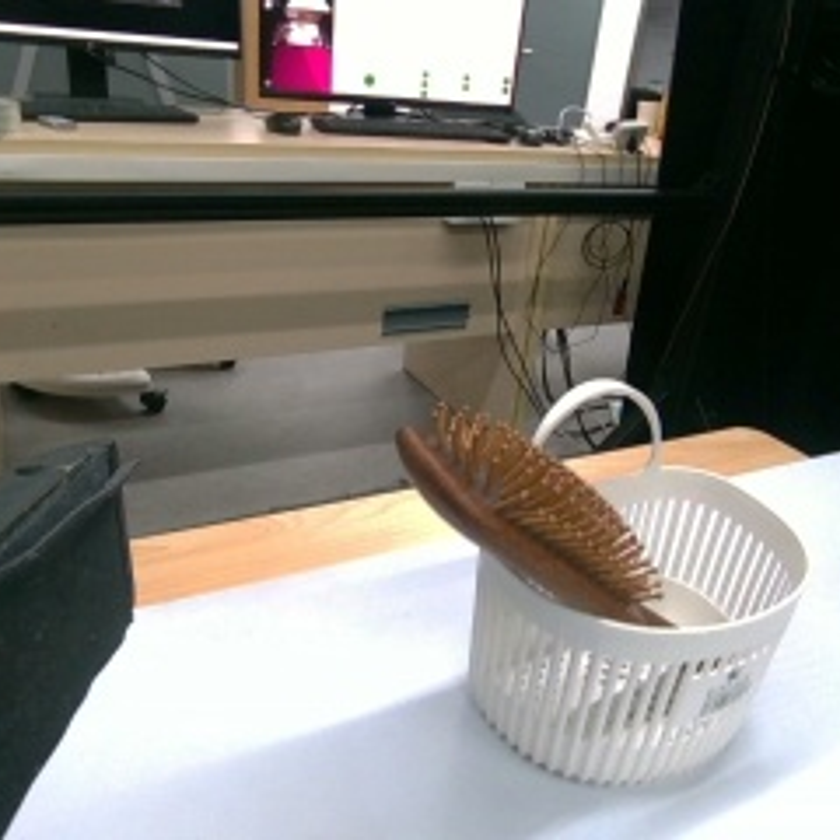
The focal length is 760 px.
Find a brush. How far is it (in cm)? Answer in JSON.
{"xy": [505, 495], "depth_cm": 27.4}
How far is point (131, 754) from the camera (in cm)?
34.2
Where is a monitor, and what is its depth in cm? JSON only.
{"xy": [386, 57], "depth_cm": 169.0}
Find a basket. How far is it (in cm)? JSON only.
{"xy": [614, 698], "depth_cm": 31.6}
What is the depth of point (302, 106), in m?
1.675
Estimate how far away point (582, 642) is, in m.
0.306
